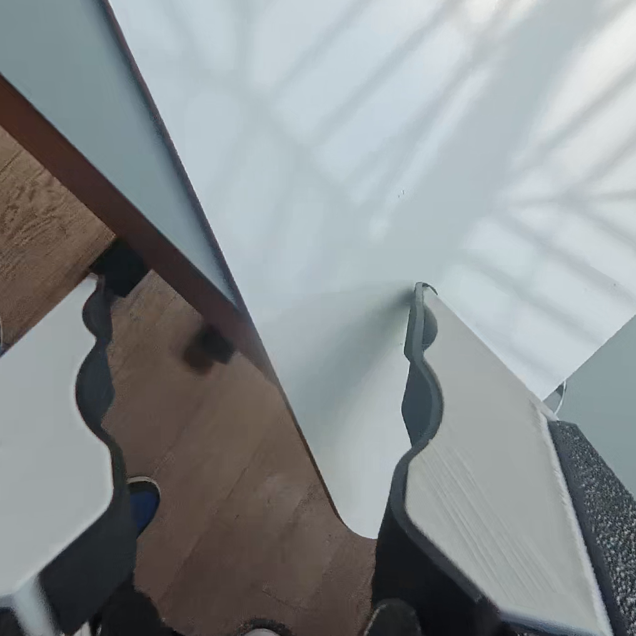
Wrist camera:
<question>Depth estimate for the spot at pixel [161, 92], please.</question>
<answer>11.0 cm</answer>
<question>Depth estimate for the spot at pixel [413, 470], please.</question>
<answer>7.9 cm</answer>
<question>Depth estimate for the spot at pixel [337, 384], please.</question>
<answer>14.3 cm</answer>
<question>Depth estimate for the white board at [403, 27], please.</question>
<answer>15.0 cm</answer>
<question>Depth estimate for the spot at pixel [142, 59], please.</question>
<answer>10.8 cm</answer>
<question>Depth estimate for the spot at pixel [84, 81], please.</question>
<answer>10.1 cm</answer>
